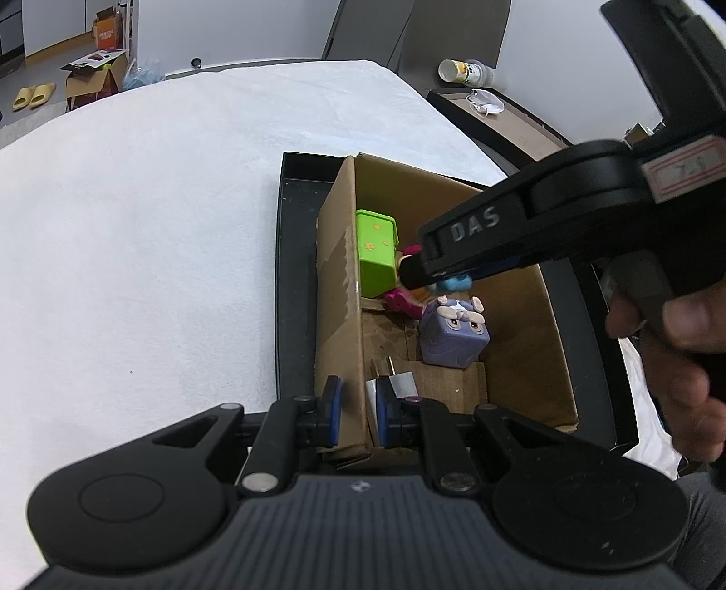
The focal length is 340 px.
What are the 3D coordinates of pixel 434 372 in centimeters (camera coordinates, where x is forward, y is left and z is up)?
(26.5, -6.0, -5.5)

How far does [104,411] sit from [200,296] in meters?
0.12

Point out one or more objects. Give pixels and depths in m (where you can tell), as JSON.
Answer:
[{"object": "white plug", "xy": [402, 384]}, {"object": "green box", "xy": [376, 252], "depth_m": 0.245}, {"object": "open cardboard box", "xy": [338, 290], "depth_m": 0.193}, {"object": "black tray", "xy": [295, 253], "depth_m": 0.295}, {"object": "purple cube toy", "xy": [453, 333], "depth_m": 0.242}]

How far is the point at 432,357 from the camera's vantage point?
0.26 metres

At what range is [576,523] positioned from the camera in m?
0.04

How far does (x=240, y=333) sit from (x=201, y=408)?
0.07 m

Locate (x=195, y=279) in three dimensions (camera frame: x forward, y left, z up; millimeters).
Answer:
(257, 135, 21)

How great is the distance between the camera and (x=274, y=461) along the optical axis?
67 mm

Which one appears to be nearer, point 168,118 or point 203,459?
point 203,459

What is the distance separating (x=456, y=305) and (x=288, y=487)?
22.7 centimetres

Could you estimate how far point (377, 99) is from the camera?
49.5cm

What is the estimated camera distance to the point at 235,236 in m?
0.29

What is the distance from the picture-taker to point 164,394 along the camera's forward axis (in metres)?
0.21

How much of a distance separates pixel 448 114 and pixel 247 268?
0.53 metres

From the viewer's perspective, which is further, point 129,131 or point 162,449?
point 129,131

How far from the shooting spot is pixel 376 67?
0.57 meters

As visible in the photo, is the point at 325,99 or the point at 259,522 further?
the point at 325,99

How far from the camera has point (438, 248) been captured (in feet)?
0.40
